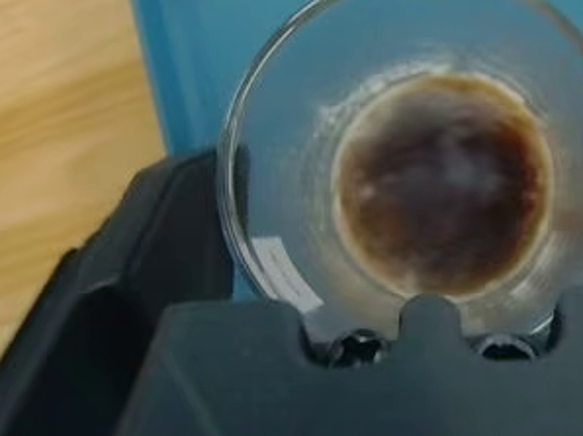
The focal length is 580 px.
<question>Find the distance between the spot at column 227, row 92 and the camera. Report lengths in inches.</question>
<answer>8.1 in</answer>
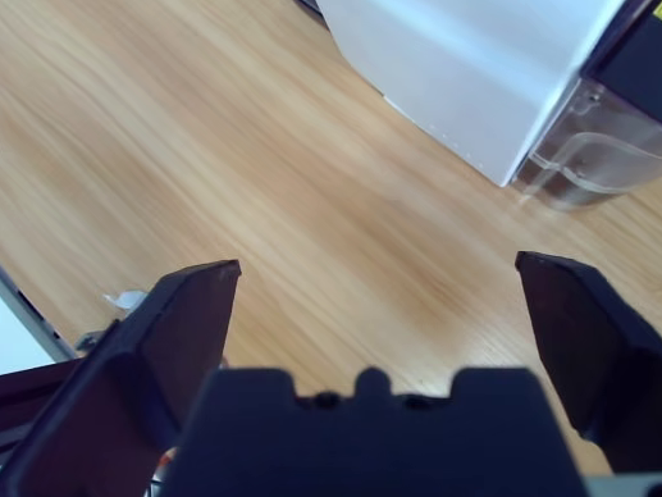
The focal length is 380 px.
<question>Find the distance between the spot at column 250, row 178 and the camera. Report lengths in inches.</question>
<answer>14.1 in</answer>
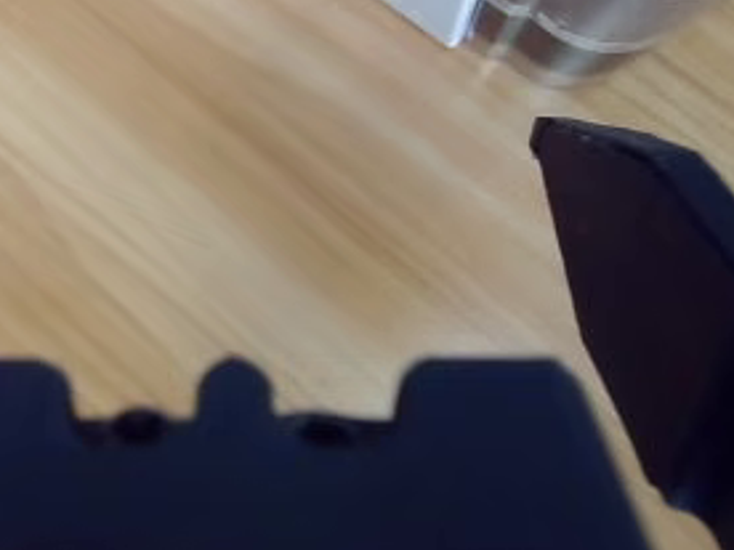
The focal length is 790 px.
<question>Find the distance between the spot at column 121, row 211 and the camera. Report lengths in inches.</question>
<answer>15.0 in</answer>
